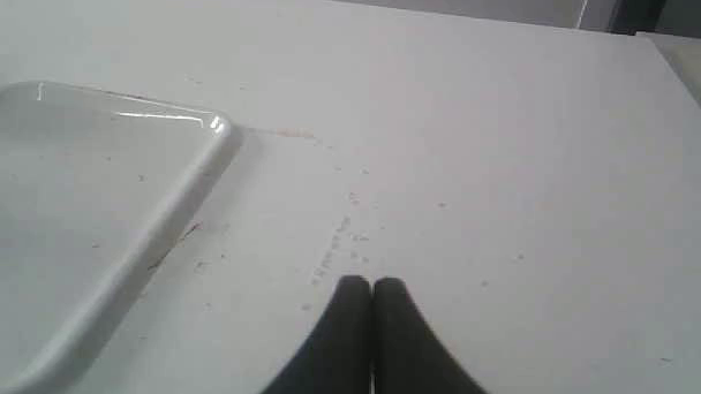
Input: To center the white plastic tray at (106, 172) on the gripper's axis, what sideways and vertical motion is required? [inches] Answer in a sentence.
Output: To line the gripper up with the white plastic tray at (106, 172) in its own frame, it should move 7.4 in to the left and 3.0 in down.
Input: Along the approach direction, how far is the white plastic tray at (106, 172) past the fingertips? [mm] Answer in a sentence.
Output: Along the tool axis, the white plastic tray at (106, 172) sits beyond the tool tip by 290 mm.
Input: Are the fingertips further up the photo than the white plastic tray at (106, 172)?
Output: No.
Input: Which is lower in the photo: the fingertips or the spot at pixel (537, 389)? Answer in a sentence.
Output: In the photo, the spot at pixel (537, 389) appears lower than the fingertips.
